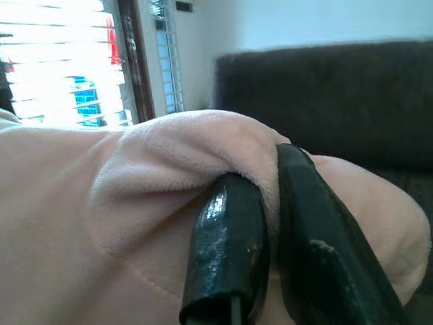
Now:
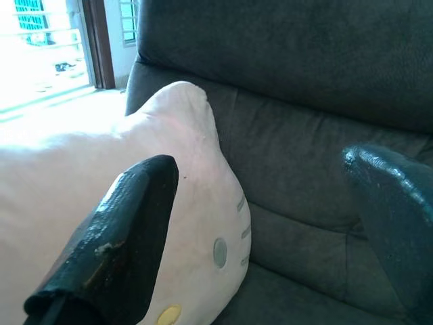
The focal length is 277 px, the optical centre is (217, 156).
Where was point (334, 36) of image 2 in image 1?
[408, 104]
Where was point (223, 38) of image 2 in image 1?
[297, 117]
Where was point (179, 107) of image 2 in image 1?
hidden
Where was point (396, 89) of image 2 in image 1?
out of view
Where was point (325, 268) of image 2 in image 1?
out of view
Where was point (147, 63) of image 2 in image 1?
hidden
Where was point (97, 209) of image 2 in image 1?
on the gripper
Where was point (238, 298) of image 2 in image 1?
out of view
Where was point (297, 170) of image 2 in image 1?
hidden
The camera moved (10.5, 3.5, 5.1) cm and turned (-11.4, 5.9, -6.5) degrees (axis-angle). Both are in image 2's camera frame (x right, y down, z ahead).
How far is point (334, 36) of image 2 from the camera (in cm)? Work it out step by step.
In image 1: (408, 104)
Lens distortion: small
With the camera's turn undone = (408, 104) rotated by (11.4, -5.9, 6.5) degrees = (384, 70)
Parallax in x = 384 - 334 = 50 px
Pixels from centre = 384 - 217 = 167 px
Depth = (focal length * move right - pixels from centre * move ahead) / parallax = (277 * 10.5 - 167 * 5.1) / 50 = (2908.5 - 851.7) / 50 = 2056.8 / 50 = 41.1 cm
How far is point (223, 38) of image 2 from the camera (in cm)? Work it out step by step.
In image 1: (297, 117)
Lens distortion: small
With the camera's turn undone = (297, 117) rotated by (11.4, -5.9, 6.5) degrees = (277, 68)
Parallax in x = 277 - 223 = 54 px
Pixels from centre = 277 - 217 = 60 px
Depth = (focal length * move right - pixels from centre * move ahead) / parallax = (277 * 10.5 - 60 * 5.1) / 54 = (2908.5 - 306) / 54 = 2602.5 / 54 = 48.2 cm
